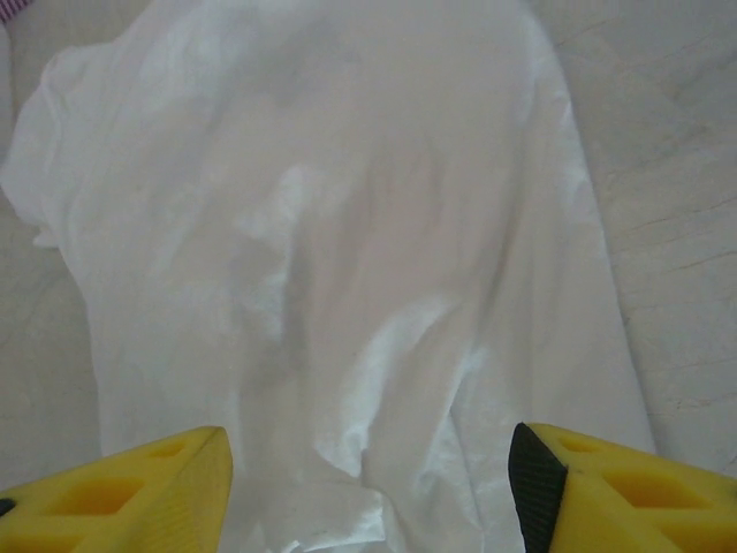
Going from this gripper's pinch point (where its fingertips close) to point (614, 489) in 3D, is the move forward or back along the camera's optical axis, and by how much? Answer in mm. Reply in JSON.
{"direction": "back", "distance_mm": 22}

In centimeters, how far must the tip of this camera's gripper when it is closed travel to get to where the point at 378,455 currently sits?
21.3

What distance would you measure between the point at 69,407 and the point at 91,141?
0.271 meters

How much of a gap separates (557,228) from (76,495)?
247mm

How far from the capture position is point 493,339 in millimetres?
264

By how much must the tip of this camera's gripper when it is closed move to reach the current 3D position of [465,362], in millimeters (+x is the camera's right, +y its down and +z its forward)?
(60, 15, 177)

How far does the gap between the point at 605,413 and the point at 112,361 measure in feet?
1.326

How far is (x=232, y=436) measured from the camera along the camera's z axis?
13.61 inches

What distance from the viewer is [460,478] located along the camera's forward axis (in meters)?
0.266

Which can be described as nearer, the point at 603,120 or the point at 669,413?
the point at 669,413

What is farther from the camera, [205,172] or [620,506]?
[205,172]

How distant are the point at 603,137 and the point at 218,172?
11.21 inches

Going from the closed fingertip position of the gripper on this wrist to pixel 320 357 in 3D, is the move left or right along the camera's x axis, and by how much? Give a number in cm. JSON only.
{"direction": "left", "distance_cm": 3.1}

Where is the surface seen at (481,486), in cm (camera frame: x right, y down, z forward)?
(6.9, 12.1, 26.0)

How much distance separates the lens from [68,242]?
46.7 cm

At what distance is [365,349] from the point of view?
0.301 m

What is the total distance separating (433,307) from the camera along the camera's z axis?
0.282 meters

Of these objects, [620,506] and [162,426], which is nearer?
[620,506]

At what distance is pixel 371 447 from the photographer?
0.293m

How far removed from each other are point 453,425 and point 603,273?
12.2cm

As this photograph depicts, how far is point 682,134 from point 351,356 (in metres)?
0.226

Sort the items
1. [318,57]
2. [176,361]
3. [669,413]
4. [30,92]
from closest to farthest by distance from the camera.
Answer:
[669,413] < [318,57] < [176,361] < [30,92]

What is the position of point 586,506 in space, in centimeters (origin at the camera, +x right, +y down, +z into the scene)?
(3.2, 3.3, 6.5)

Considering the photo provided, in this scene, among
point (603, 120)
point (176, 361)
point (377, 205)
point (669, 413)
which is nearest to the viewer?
point (669, 413)

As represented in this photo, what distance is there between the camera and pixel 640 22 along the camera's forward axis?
0.242 metres

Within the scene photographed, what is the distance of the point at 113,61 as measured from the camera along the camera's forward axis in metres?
0.459

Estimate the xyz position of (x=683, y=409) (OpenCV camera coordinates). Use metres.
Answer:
(0.157, 0.065, 0.220)
